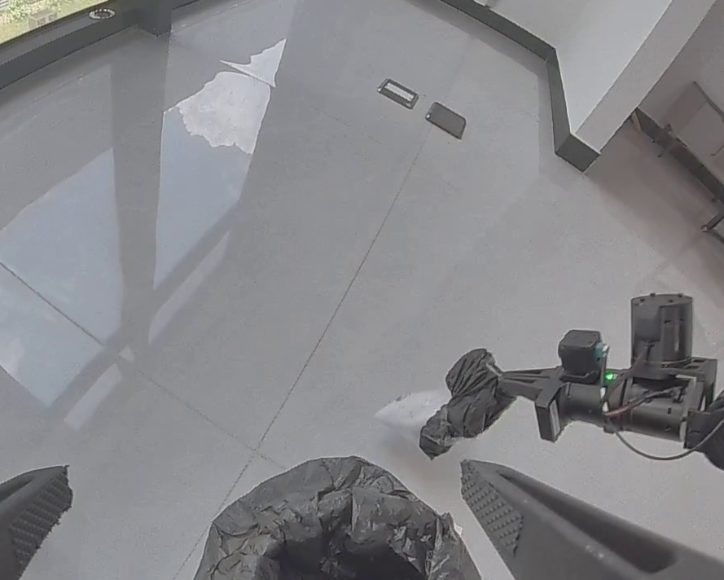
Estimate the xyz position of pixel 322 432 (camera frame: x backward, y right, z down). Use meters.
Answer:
(-0.587, -0.051, 0.202)

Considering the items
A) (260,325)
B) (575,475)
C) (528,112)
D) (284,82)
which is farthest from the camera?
(528,112)

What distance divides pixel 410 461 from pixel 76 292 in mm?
557

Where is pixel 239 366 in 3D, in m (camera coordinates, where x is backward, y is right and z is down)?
(-0.584, -0.171, 0.111)

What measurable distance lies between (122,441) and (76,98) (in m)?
0.735

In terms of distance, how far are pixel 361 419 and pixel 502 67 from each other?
1.792m

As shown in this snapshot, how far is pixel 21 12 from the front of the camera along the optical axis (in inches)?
24.09

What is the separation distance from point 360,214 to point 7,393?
696 mm

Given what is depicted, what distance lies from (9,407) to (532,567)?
23.00 inches

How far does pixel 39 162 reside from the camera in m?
0.598

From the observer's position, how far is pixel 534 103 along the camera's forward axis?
166.4 cm

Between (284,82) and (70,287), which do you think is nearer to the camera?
(70,287)

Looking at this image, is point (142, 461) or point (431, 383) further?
point (431, 383)

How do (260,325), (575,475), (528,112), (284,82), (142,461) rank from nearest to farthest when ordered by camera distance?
(142,461)
(260,325)
(575,475)
(284,82)
(528,112)

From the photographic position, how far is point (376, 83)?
3.994ft

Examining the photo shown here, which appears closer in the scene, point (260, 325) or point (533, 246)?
point (260, 325)

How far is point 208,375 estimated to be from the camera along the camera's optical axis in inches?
21.92

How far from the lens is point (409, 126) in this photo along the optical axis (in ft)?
3.725

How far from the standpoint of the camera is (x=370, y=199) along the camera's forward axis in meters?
0.895

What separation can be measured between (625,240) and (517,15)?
149.0cm

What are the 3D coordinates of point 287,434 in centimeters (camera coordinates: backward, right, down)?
(-56.4, -9.7, 20.1)

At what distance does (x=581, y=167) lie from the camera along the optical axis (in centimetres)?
144.9

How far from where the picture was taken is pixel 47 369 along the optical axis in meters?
0.453
